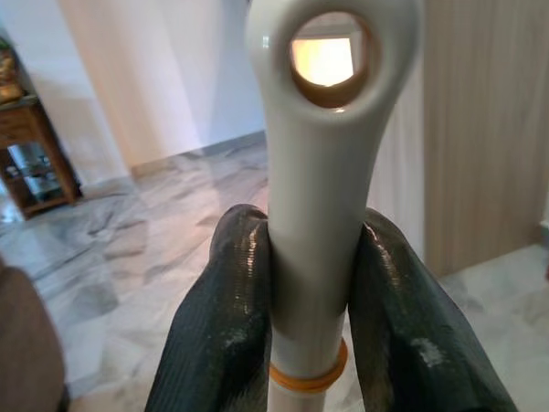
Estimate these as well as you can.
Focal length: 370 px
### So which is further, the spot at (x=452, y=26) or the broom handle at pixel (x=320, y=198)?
the spot at (x=452, y=26)

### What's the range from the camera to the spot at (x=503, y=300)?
about 39.8 inches

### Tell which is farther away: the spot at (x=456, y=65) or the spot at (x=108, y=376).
the spot at (x=108, y=376)

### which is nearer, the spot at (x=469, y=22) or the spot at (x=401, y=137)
the spot at (x=469, y=22)

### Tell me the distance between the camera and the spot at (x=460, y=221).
about 41.7 inches

